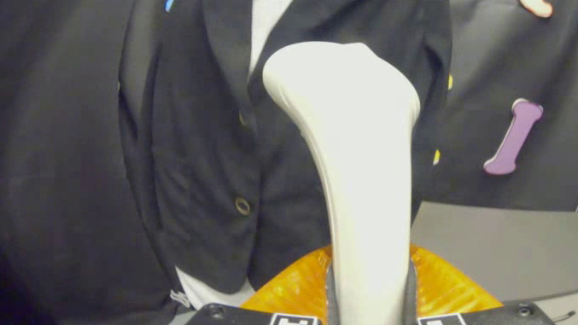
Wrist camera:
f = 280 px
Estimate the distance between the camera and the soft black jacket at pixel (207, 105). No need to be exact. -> 315 mm.
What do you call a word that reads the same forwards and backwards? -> A palindrome
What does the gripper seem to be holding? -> A white, bone-shaped object
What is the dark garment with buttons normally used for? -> Wearing over other clothes
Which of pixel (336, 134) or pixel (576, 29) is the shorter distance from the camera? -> Pixel (336, 134).
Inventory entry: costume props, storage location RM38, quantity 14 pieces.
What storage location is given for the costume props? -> The storage location given is RM38.
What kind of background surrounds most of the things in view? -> Most of the background is a dark, fabric-like sheet, with a plain grey area at the lower right.
